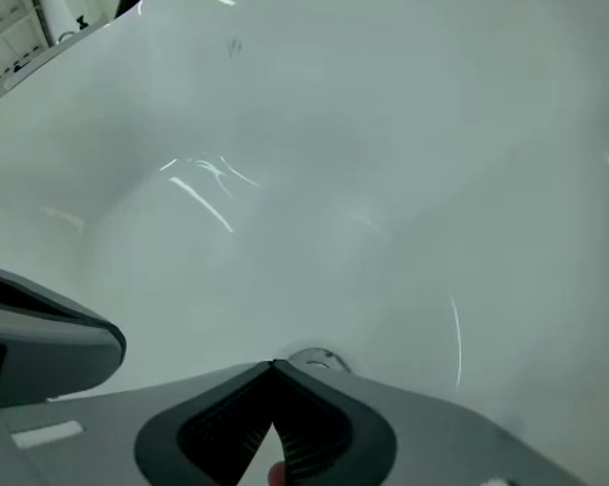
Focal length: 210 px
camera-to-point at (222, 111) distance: 13.9 inches.
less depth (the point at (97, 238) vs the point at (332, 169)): The point at (332, 169).
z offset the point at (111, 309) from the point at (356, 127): 3.1 inches.
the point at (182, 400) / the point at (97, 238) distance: 24.3 inches.
